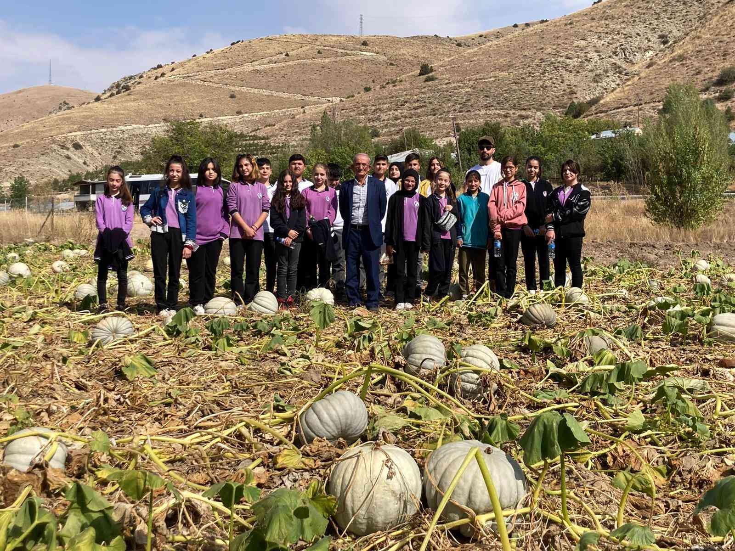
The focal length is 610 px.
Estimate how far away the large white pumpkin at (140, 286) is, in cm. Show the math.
Endpoints: (127, 285), (153, 285)
Real size ≈ 33.0 cm
Apparent size = 153 - 127 = 26 px
Depth = focal length · real size / apparent size = 610 · 33.0 / 26 = 774.2 cm
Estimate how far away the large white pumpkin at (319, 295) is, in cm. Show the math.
Endpoints: (305, 295), (334, 301)
Real size ≈ 31.7 cm
Apparent size = √((334 - 305)² + (301 - 295)²) = 30 px
Depth = focal length · real size / apparent size = 610 · 31.7 / 30 = 644.6 cm
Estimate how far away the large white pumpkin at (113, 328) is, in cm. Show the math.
Endpoints: (91, 337), (131, 322)
Real size ≈ 35.5 cm
Apparent size = √((131 - 91)² + (337 - 322)²) = 43 px
Depth = focal length · real size / apparent size = 610 · 35.5 / 43 = 503.6 cm
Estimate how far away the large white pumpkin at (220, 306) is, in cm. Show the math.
Endpoints: (204, 306), (237, 308)
Real size ≈ 31.8 cm
Apparent size = √((237 - 204)² + (308 - 306)²) = 33 px
Depth = focal length · real size / apparent size = 610 · 31.8 / 33 = 587.8 cm
